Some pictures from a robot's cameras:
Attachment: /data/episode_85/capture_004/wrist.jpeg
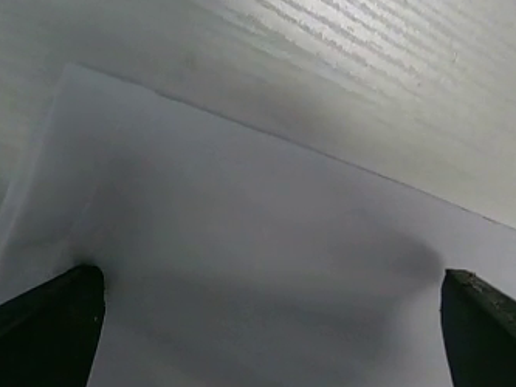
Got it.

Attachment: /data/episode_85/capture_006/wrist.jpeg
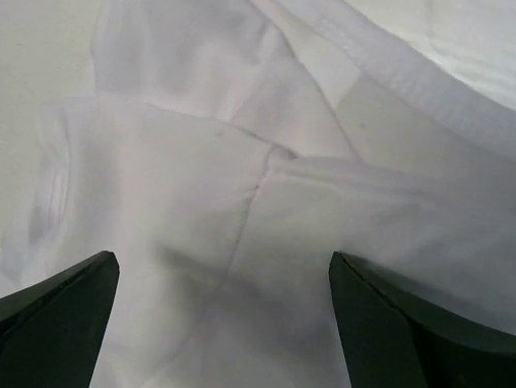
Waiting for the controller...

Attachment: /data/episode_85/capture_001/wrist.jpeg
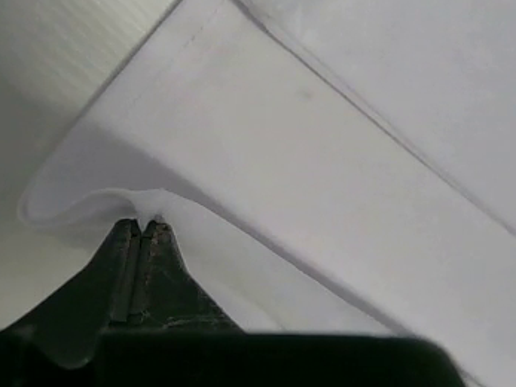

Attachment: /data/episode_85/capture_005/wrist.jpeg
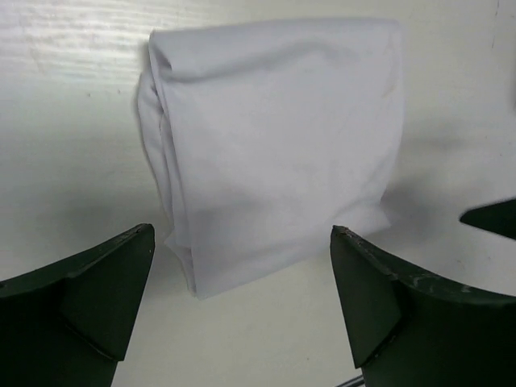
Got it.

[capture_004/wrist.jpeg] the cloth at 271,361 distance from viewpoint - 16.9 cm
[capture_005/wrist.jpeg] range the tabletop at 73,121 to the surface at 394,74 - 28.7 cm
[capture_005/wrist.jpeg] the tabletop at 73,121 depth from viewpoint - 20.4 cm
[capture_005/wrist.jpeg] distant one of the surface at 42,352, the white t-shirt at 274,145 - the white t-shirt at 274,145
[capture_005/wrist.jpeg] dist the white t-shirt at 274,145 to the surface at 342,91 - 8.4 cm
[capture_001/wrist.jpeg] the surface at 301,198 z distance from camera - 22.0 cm
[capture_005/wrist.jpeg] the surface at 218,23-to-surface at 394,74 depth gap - 8.4 cm
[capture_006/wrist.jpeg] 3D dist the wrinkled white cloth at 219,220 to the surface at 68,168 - 10.5 cm
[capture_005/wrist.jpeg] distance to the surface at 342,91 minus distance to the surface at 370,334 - 19.1 cm
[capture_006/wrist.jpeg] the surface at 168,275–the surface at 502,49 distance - 15.8 cm
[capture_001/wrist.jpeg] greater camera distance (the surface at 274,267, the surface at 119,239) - the surface at 274,267
